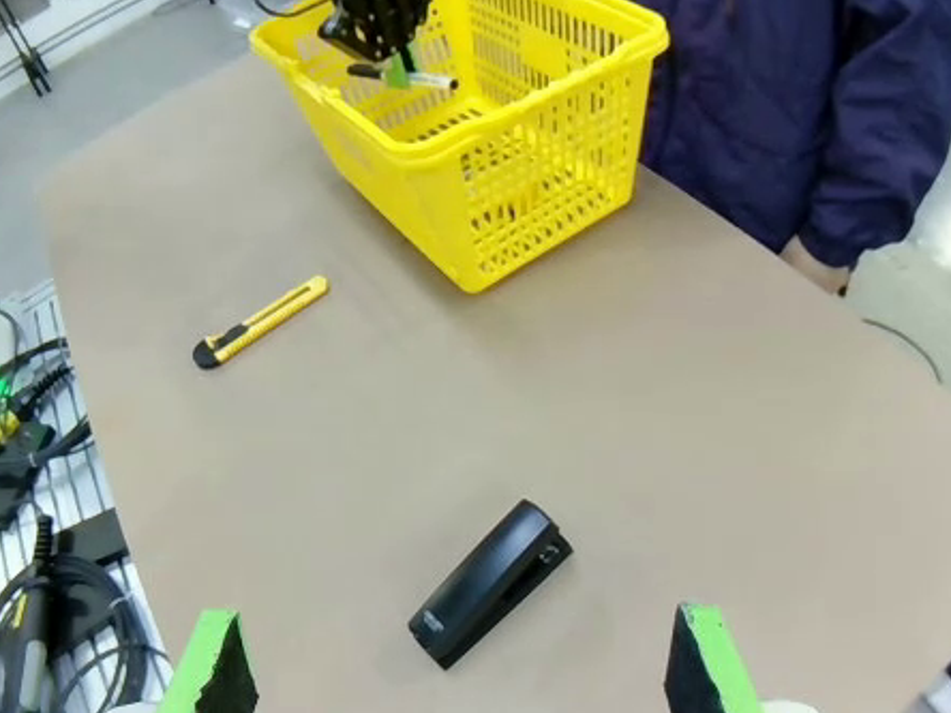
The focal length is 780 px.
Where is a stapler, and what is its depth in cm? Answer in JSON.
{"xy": [493, 585], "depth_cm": 46.9}
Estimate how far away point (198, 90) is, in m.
1.083
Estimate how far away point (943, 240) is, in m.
1.745
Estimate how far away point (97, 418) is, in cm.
69.6
